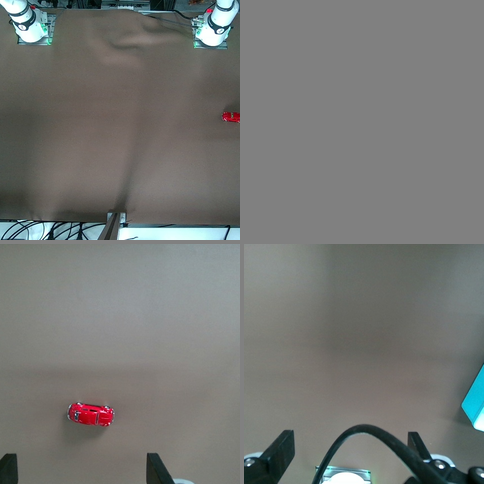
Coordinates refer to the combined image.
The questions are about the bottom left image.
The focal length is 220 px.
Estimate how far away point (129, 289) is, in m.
0.488
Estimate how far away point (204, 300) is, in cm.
49.1
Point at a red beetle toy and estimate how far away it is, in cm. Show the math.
Location: (90, 413)
Edges: (67, 411), (113, 417)
Size in pixels = sqrt((113 - 67)^2 + (417 - 411)^2) = 46 px
Actual size: about 11.2 cm
Distance from the camera = focal length * actual size / size in pixels = 220 * 11.2 / 46 = 53.6 cm
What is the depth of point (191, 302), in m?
0.493
